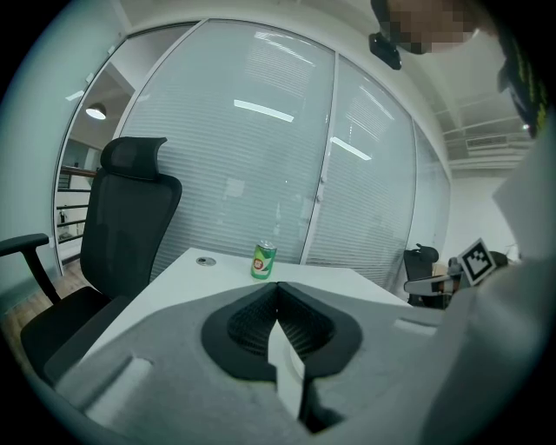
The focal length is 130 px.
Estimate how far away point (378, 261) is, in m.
0.836
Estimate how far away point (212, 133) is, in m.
0.476
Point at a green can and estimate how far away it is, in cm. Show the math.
Pixel: (263, 260)
Edges: (253, 258), (273, 263)
Apparent size = √((273 − 253)² + (263 − 258)²) = 21 px
Physical size ≈ 6.2 cm
Depth = focal length × physical size / apparent size = 130 × 6.2 / 21 = 38.4 cm
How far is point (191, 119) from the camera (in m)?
0.438
